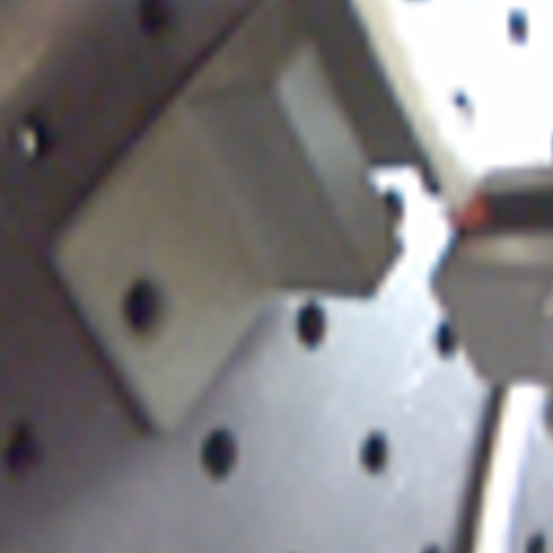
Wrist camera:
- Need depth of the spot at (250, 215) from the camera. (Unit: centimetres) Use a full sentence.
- The camera is separated from the spot at (250, 215) by 15 cm.
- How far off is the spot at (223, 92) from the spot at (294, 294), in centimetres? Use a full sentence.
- The spot at (294, 294) and the spot at (223, 92) are 3 cm apart.
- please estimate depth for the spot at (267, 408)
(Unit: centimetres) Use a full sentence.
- The spot at (267, 408) sits 16 cm from the camera.
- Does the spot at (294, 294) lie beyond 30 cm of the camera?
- no
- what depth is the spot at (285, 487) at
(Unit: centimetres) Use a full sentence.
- The depth of the spot at (285, 487) is 16 cm.
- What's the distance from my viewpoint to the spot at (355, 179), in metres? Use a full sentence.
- The range from the camera to the spot at (355, 179) is 0.13 m.
